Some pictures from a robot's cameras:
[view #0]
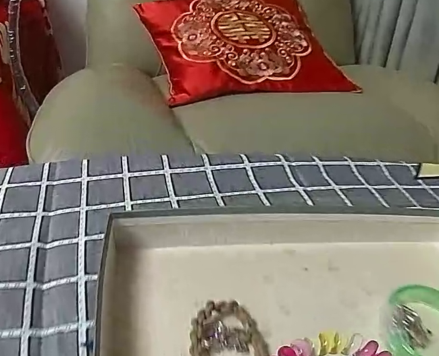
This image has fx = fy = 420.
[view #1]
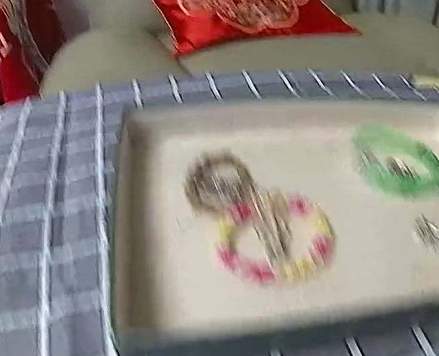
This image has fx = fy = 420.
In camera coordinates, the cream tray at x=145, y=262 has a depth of 0.230 m.
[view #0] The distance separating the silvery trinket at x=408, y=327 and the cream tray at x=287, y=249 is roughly 0.108 m.
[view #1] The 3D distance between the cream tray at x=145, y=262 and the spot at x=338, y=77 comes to 0.343 m.
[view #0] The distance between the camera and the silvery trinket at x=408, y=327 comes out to 0.238 m.
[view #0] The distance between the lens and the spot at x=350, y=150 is 0.691 m.
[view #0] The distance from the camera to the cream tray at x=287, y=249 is 0.309 m.
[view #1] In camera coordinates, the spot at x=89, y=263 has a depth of 0.237 m.
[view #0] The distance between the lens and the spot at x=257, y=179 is 0.402 m.
